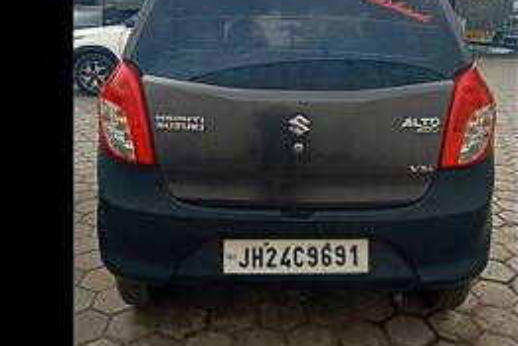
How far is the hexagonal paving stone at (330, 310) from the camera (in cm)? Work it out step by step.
Edges: (308, 309), (351, 309)
True size ~ 20.2 cm
Size in the image = 351 - 308 = 43 px
Focal length ~ 500 px
Distance = focal length * true size / size in the image = 500 * 20.2 / 43 = 234.9 cm
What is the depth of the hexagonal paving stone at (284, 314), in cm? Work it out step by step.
Edges: (257, 316), (305, 315)
True size ~ 22.0 cm
Size in the image = sqrt((305 - 257)**2 + (316 - 315)**2) = 48 px
Distance = focal length * true size / size in the image = 500 * 22.0 / 48 = 229.2 cm
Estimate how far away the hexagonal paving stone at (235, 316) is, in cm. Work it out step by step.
Edges: (208, 316), (257, 316)
True size ~ 22.2 cm
Size in the image = 257 - 208 = 49 px
Distance = focal length * true size / size in the image = 500 * 22.2 / 49 = 226.5 cm
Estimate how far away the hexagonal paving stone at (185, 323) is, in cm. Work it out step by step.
Edges: (158, 323), (207, 323)
True size ~ 22.4 cm
Size in the image = 207 - 158 = 49 px
Distance = focal length * true size / size in the image = 500 * 22.4 / 49 = 228.6 cm
